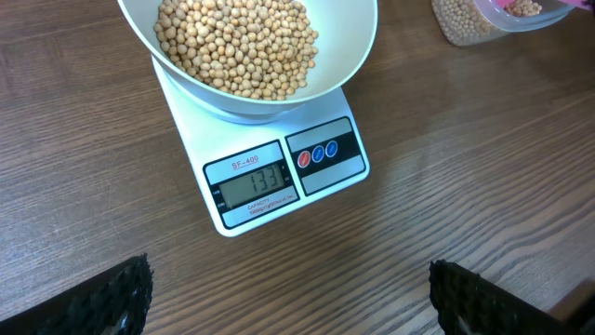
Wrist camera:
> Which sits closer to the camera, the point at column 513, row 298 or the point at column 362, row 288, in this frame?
The point at column 513, row 298.
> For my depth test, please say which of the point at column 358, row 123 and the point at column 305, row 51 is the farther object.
The point at column 358, row 123.
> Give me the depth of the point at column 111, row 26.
25.3cm.
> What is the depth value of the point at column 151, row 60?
25.9cm.
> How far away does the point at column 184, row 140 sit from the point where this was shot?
23.5cm.
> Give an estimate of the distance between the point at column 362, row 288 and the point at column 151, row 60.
27.9cm.
